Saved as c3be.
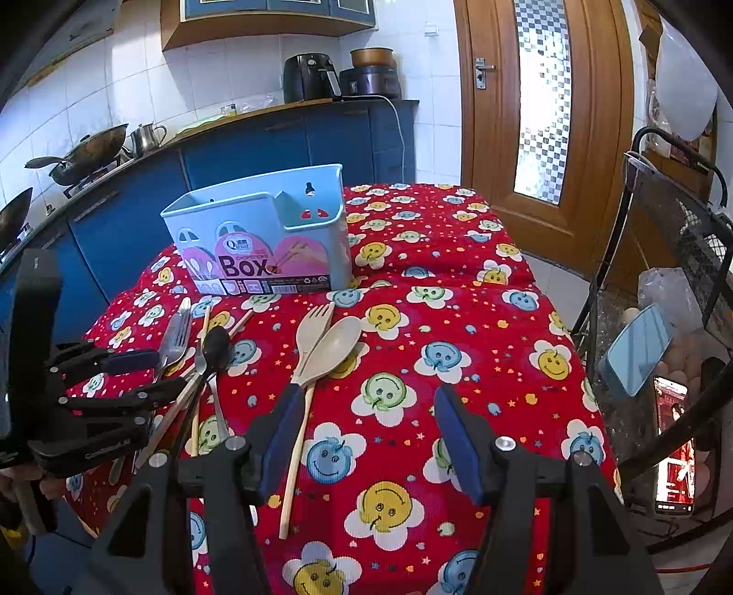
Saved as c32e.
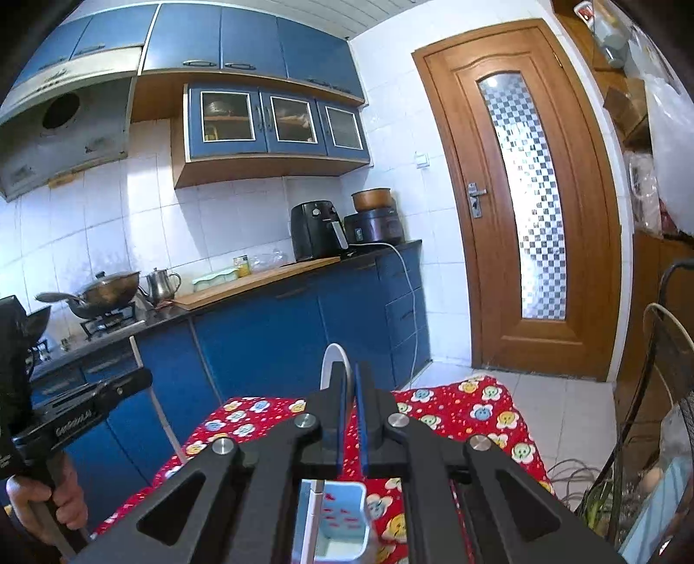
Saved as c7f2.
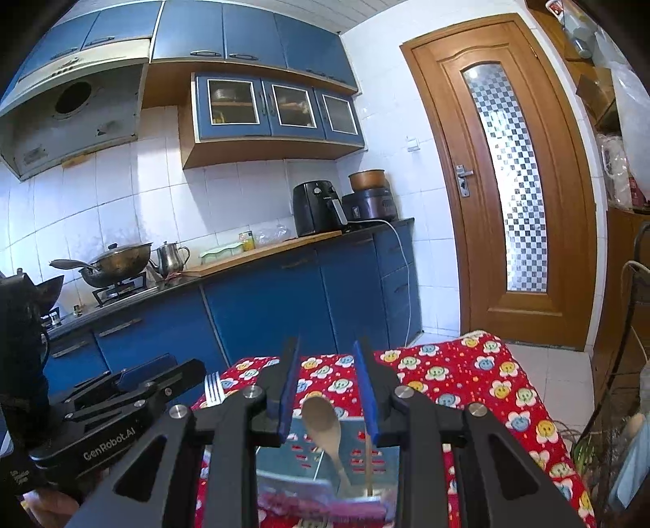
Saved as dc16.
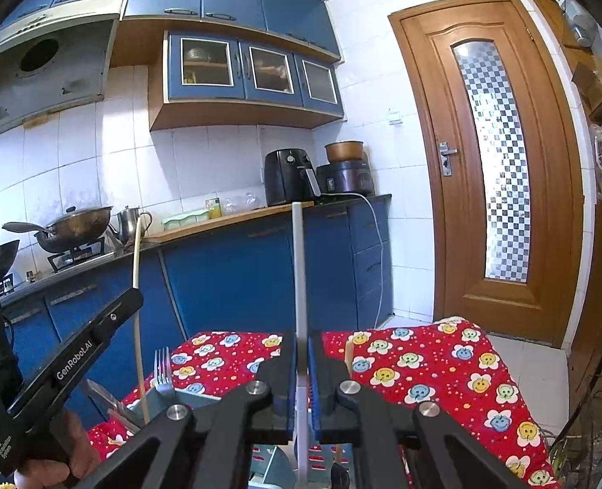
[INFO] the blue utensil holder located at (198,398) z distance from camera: 17.7 cm
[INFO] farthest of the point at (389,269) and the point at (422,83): the point at (389,269)
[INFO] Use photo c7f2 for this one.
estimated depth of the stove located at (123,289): 67.9 cm
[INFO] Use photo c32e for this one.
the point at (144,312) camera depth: 79.3 cm
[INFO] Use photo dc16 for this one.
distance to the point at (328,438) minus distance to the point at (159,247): -58.3 cm
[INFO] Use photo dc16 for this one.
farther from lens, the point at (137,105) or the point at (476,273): the point at (476,273)
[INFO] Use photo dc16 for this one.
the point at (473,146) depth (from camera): 102.1 cm
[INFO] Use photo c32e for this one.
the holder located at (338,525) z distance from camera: 20.3 cm
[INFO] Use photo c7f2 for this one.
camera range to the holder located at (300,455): 21.2 cm
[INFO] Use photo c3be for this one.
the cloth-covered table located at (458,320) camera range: 21.9 cm
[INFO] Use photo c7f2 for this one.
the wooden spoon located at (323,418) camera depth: 17.8 cm
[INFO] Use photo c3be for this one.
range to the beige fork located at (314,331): 21.6 cm
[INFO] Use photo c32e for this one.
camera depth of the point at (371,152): 148.2 cm
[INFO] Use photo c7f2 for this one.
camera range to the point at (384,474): 19.5 cm
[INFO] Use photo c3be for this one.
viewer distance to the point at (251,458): 7.1 cm
